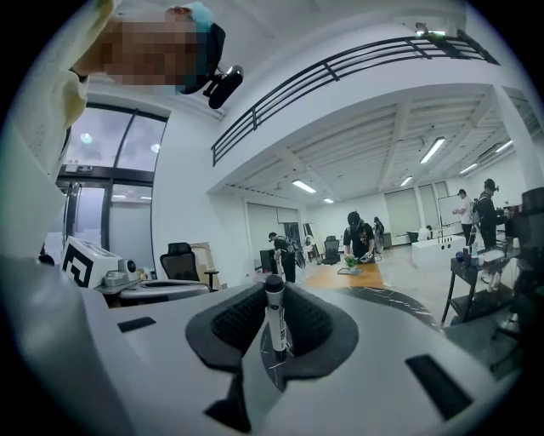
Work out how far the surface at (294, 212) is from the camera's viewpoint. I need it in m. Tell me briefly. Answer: Depth: 6.86 m.
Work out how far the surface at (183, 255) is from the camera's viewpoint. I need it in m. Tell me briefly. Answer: Depth: 1.67 m.
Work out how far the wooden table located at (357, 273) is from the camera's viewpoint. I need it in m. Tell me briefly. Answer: Depth: 1.62 m.
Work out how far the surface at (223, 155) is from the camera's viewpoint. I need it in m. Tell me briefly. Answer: Depth: 2.88 m.
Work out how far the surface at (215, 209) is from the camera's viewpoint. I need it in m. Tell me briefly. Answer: Depth: 3.26 m.
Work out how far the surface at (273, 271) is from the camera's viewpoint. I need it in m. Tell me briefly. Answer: Depth: 3.81 m.
